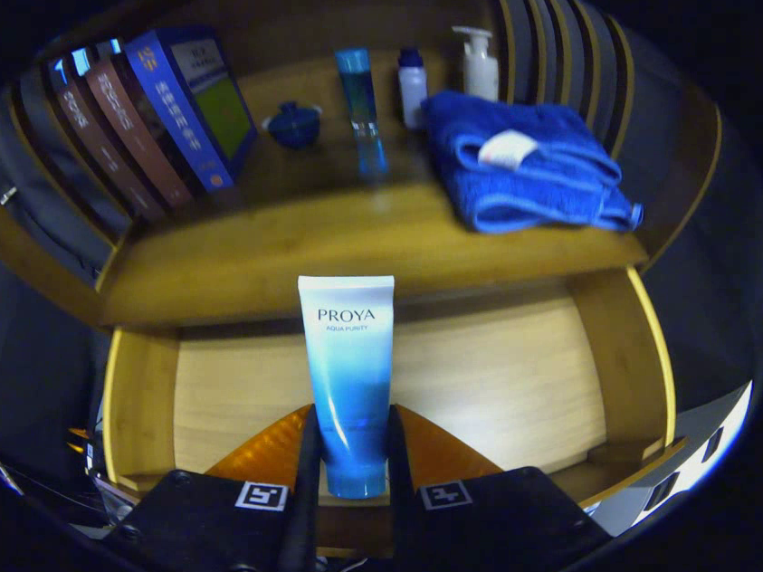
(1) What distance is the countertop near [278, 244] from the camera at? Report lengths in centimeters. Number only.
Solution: 23.9
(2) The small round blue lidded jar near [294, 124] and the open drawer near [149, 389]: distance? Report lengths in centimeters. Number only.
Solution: 37.3
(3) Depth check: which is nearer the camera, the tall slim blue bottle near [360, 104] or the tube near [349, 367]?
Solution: tube
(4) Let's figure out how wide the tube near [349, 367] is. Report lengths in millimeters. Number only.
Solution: 34
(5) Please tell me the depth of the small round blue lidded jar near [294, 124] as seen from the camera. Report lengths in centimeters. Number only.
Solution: 27.5
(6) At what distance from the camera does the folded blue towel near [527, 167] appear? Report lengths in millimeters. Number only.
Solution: 171
